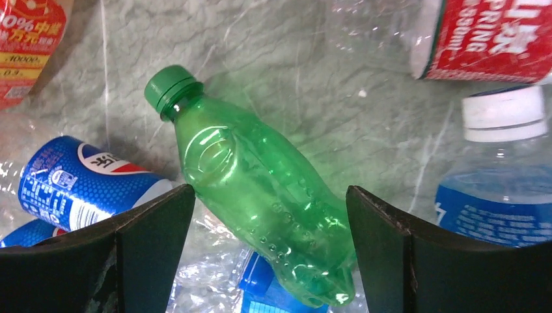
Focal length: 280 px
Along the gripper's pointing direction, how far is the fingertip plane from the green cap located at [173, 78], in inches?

2.0 in

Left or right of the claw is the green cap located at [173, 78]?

Left

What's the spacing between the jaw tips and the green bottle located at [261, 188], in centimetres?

0.8 cm

